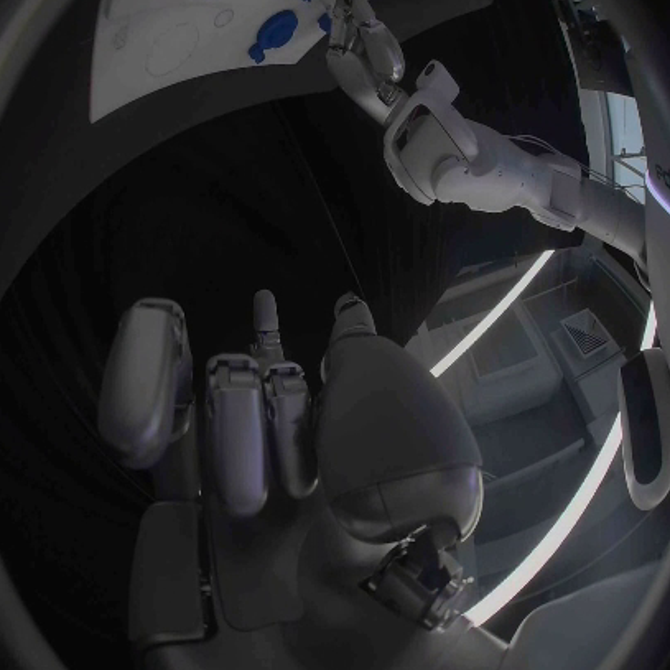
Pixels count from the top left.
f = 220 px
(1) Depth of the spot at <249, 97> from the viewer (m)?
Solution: Depth: 0.306 meters.
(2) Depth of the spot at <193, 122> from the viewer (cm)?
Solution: About 25.1 centimeters.
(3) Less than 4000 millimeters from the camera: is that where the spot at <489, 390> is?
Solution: Yes
